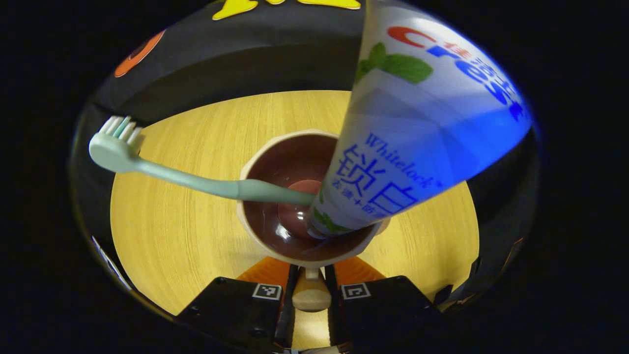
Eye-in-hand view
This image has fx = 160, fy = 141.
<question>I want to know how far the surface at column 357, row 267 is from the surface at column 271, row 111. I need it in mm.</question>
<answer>365mm</answer>
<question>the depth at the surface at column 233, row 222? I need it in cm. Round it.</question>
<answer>23cm</answer>
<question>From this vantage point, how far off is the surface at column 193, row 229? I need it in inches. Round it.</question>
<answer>9in</answer>
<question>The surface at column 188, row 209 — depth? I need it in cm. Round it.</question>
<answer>23cm</answer>
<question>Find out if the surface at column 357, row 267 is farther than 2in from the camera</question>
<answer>Yes</answer>
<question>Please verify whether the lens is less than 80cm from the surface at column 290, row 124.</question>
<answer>Yes</answer>
